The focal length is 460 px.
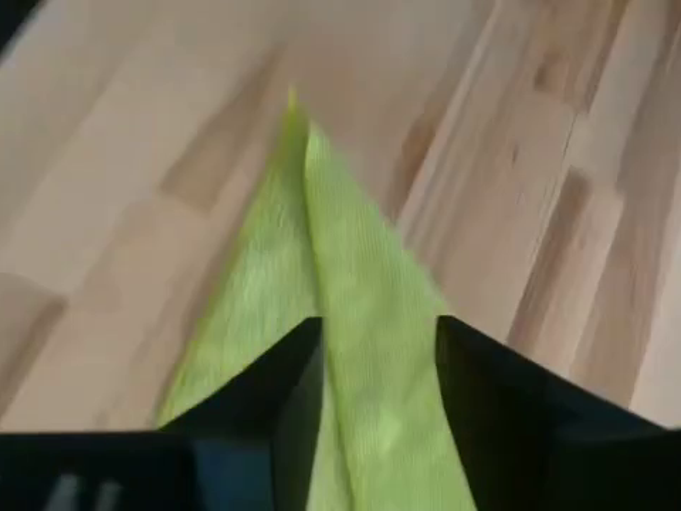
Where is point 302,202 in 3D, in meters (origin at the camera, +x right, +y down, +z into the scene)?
(-0.021, -0.029, 0.253)

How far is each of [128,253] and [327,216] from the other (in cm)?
10.5

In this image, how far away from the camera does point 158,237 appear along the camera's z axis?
0.237 meters

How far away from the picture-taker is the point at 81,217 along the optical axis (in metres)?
0.231

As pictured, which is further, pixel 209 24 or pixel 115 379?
pixel 209 24

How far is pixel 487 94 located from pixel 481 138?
0.030 m

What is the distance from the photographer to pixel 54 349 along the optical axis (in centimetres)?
22.0

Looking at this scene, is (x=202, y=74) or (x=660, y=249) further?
(x=660, y=249)

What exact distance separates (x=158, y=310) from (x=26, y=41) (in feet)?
0.516

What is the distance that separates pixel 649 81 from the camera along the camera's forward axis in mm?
310

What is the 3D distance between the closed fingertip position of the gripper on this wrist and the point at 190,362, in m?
0.152

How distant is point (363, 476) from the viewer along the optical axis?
238mm

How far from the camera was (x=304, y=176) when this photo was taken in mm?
256

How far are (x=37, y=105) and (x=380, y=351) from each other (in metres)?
0.220

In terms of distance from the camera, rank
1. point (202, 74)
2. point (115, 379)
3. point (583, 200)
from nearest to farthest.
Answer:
point (115, 379)
point (202, 74)
point (583, 200)

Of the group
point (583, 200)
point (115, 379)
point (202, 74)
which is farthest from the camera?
point (583, 200)

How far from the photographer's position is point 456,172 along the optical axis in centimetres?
27.3

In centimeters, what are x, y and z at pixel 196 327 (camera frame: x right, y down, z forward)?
(-7.3, 3.6, 23.4)

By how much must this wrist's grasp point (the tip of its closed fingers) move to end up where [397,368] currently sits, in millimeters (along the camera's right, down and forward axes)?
(21, 42, 141)

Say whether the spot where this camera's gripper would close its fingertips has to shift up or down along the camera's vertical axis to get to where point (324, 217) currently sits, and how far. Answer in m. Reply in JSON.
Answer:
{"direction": "up", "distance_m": 0.040}

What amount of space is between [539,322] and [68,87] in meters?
0.290

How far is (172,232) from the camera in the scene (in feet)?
0.782

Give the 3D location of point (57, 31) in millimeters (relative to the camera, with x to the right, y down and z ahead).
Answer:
(-151, -119, 242)

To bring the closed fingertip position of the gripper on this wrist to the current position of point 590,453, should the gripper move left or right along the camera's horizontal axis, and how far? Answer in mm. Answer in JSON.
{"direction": "right", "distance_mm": 19}

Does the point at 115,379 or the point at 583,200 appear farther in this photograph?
the point at 583,200

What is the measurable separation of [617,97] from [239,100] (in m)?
0.245

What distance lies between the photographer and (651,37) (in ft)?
1.036
